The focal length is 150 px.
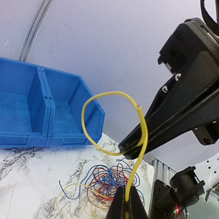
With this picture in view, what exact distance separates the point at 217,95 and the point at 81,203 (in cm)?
31.5

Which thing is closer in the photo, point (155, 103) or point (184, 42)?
point (184, 42)

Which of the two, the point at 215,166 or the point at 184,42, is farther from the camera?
the point at 215,166

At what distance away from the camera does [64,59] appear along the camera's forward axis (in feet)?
1.868

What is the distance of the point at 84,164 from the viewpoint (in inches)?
14.72

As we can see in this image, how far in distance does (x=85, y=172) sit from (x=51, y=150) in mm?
99

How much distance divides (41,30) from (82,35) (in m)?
0.217

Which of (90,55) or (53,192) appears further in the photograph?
(90,55)

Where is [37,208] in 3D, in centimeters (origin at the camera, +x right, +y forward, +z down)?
(-13.8, 22.2, 17.8)

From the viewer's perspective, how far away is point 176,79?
0.369 ft

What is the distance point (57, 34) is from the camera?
547mm

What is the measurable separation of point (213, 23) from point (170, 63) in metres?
0.073

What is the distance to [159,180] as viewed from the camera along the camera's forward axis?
452 millimetres

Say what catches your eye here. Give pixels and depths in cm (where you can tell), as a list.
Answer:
- single yellow cable (83, 117)
- blue bin (22, 103): 42.4 cm

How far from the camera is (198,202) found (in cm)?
44.2

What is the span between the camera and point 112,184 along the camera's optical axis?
0.352m

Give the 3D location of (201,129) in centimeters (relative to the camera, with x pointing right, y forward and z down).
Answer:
(8.1, 11.9, 1.8)

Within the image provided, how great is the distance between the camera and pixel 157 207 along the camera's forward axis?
0.346 metres
